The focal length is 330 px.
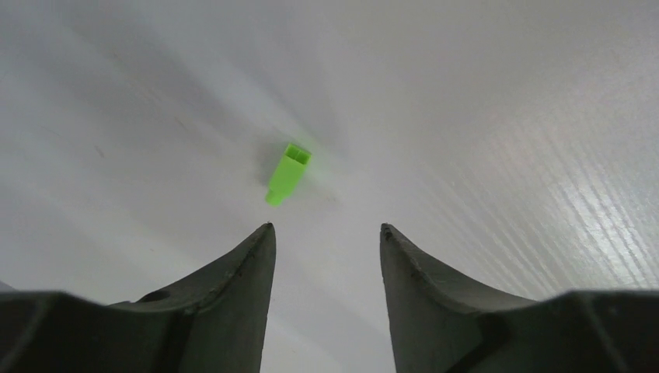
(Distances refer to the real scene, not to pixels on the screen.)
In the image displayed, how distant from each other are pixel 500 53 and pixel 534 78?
17 mm

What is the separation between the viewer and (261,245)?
0.373ft

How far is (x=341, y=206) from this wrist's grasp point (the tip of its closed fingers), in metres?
0.037

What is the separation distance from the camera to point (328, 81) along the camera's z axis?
0.470 feet

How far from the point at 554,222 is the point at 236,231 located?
0.591 ft

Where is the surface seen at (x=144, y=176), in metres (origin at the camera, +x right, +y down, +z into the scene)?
(-0.111, -0.006, 0.198)

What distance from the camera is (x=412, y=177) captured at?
0.543ft

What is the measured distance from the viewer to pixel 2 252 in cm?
28.5

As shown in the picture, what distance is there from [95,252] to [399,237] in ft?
0.835

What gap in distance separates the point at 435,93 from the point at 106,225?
234 millimetres

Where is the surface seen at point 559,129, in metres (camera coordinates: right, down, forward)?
(0.096, -0.024, 0.138)

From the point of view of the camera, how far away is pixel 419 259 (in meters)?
0.098

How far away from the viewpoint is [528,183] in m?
0.156

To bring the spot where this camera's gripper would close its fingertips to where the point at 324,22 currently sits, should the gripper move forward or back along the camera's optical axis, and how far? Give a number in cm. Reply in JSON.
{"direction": "back", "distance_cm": 2.1}

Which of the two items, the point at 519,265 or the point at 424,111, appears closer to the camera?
the point at 424,111

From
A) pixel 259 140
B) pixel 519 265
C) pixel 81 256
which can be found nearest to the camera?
pixel 259 140

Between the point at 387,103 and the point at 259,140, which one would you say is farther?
the point at 259,140

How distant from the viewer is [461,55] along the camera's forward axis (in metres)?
0.128

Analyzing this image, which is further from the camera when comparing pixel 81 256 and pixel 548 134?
pixel 81 256

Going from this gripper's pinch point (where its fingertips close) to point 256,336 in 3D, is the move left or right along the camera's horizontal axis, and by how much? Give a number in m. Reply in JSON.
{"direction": "left", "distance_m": 0.022}

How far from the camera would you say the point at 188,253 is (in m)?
0.238

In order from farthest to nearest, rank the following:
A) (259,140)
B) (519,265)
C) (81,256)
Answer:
(81,256), (519,265), (259,140)

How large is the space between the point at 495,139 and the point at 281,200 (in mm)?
113

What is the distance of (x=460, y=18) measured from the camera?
120 millimetres

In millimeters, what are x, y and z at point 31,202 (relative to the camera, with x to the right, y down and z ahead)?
(-213, 10, 235)

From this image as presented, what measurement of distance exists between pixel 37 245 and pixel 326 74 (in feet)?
0.940

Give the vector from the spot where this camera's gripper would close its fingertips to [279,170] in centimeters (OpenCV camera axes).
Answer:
(-2.4, -2.6, 1.6)
